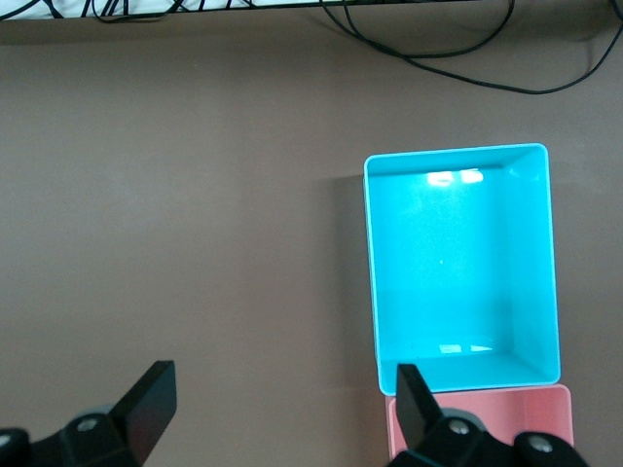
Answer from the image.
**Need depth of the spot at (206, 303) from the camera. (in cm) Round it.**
60 cm

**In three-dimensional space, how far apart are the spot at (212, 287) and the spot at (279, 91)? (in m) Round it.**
0.33 m

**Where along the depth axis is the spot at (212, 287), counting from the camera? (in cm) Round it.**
60 cm

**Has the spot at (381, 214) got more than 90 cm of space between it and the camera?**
No

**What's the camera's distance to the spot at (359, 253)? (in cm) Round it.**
59 cm

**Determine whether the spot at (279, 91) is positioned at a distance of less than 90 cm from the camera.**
Yes

